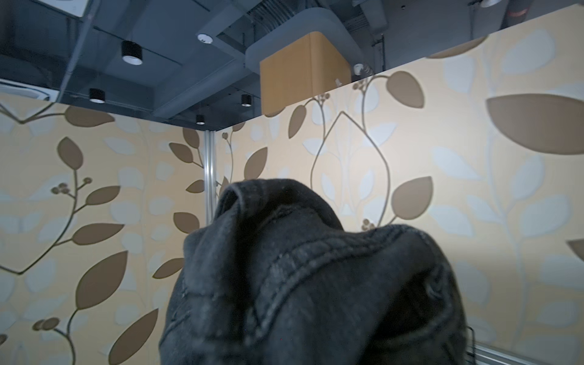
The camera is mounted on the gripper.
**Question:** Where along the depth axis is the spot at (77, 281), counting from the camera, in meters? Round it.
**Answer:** roughly 0.58 m

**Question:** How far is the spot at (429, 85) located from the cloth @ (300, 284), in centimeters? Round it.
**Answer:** roughly 51 cm

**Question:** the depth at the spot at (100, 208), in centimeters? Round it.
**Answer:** roughly 62 cm

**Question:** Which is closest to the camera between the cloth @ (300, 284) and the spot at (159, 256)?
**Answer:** the cloth @ (300, 284)

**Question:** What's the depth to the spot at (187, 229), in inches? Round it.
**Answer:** roughly 32 in

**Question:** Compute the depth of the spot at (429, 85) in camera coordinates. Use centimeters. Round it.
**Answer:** roughly 43 cm

